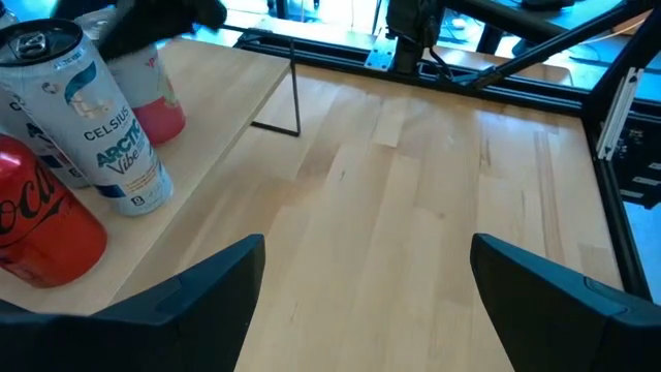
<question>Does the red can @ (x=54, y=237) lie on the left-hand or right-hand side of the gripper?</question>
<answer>Left</answer>
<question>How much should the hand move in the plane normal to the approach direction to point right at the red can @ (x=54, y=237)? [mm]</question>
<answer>207 mm left; 55 mm down</answer>
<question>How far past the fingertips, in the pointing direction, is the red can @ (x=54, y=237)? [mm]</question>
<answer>110 mm</answer>
